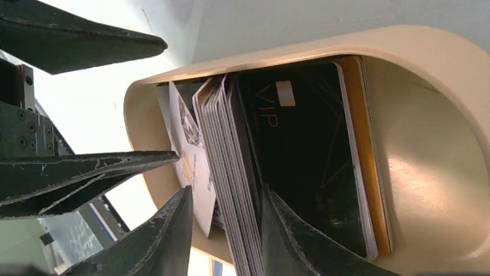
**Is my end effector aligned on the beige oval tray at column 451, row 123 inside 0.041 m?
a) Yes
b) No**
b

